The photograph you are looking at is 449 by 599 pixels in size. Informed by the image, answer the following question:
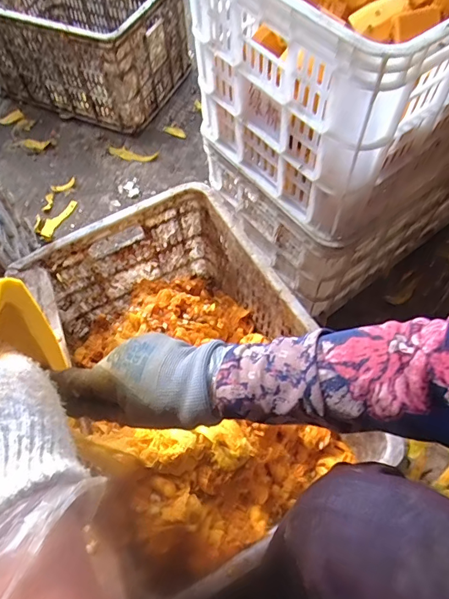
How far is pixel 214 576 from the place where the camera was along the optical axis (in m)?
0.449

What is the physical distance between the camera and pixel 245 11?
49.1 cm

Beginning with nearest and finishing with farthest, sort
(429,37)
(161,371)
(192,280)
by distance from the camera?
(161,371)
(429,37)
(192,280)

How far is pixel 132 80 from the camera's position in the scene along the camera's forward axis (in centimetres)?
107.4

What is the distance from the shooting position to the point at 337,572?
0.952 ft

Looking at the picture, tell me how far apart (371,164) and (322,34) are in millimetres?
162

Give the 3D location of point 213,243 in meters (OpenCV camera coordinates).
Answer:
(-0.020, -0.104, 0.798)

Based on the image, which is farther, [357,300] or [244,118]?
[357,300]

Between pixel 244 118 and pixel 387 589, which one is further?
pixel 244 118

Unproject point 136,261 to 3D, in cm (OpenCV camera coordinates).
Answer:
(-16.4, -6.9, 78.9)

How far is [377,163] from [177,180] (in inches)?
26.09

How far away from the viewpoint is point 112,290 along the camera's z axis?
81.9cm

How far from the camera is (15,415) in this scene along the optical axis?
0.620 ft

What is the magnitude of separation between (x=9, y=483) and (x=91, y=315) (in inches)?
27.54

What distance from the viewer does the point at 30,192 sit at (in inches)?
42.79

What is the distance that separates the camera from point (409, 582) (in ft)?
0.886

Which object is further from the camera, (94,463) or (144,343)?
(94,463)

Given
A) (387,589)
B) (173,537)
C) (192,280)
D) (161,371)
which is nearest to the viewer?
(387,589)

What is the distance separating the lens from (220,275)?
0.864 m

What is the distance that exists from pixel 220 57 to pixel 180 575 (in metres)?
0.642

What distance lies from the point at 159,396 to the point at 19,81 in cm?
128.7

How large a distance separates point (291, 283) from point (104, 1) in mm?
1080

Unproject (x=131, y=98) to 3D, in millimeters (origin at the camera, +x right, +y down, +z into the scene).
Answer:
(-239, -516, 1103)
